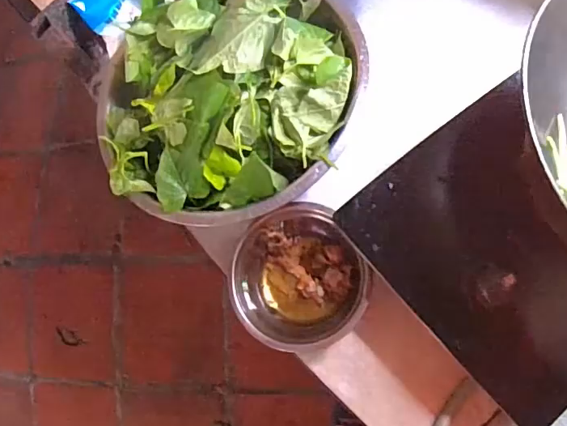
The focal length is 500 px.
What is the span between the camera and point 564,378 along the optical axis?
462 millimetres

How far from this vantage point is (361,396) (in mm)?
576

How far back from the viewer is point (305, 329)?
575 millimetres

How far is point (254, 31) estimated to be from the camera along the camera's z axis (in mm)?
562

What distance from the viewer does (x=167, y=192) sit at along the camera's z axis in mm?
562

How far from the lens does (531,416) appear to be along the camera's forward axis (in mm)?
464

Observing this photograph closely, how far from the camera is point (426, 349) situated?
0.574 metres

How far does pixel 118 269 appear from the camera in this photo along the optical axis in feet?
4.686

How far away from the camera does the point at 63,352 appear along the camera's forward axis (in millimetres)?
1465
